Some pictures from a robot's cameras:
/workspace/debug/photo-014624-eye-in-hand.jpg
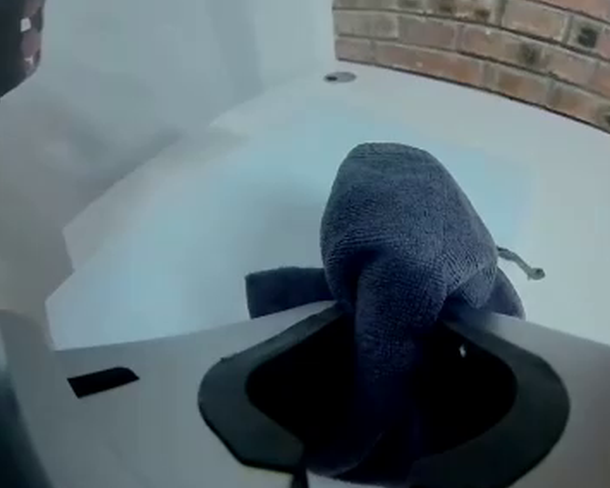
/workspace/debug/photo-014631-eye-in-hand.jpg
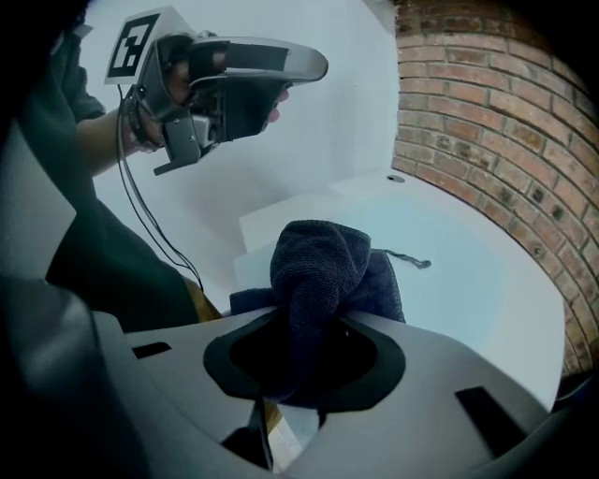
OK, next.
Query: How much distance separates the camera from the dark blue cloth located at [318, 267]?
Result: roughly 8.4 cm
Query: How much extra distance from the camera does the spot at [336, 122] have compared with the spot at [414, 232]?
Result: roughly 8.8 cm
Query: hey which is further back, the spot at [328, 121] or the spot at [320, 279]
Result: the spot at [328, 121]
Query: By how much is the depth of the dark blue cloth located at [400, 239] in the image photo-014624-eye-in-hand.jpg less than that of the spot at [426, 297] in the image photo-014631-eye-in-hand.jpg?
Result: 8.1 cm
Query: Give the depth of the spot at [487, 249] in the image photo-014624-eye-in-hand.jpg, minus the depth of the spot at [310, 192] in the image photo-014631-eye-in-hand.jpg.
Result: -34.8 cm
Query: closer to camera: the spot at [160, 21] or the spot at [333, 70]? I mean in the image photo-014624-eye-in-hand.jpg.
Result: the spot at [160, 21]
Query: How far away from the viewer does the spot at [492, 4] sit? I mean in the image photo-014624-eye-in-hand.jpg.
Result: roughly 22.7 cm
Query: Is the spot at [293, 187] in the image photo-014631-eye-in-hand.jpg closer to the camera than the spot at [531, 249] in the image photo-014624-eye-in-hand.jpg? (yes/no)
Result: no
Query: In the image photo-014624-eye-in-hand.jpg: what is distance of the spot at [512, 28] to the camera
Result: roughly 23.4 cm
